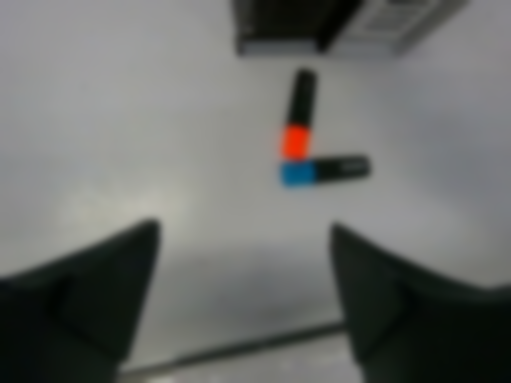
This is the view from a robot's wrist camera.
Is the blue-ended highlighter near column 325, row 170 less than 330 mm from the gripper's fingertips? yes
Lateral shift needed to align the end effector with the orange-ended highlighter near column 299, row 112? 52 mm right
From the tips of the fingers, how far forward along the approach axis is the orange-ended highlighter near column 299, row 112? 203 mm
